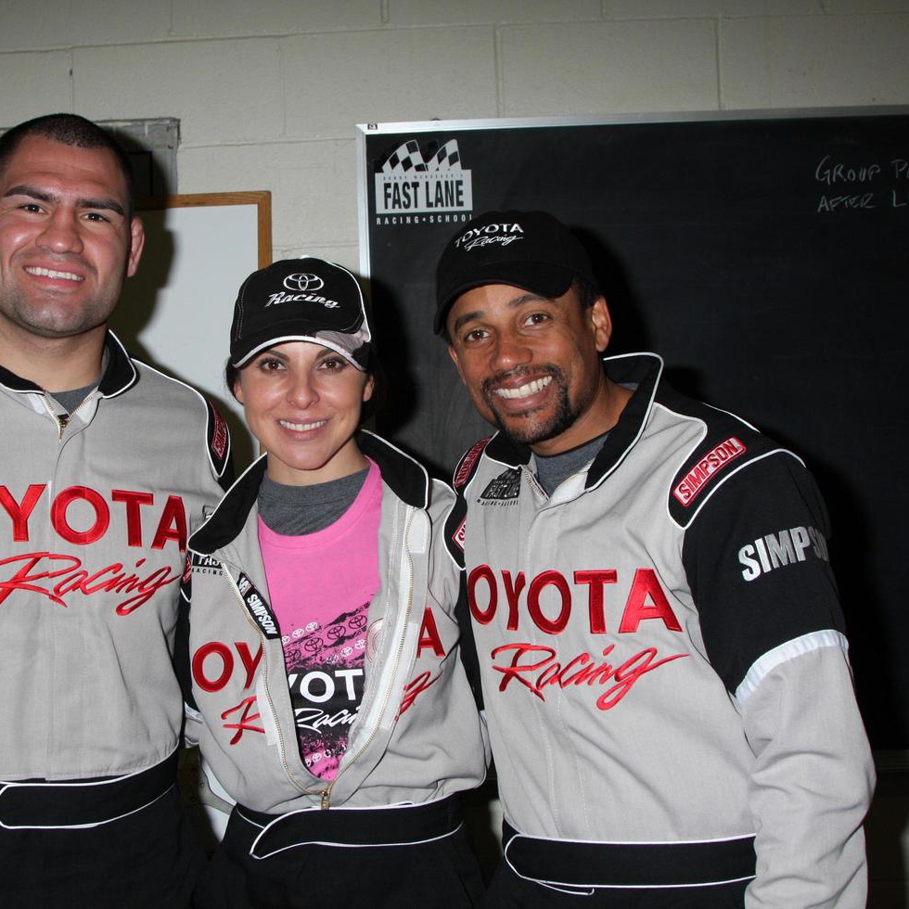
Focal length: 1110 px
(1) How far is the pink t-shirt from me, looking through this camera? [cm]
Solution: 123 cm
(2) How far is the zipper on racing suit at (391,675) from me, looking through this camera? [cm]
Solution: 120 cm
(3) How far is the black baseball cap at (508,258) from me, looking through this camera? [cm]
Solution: 120 cm
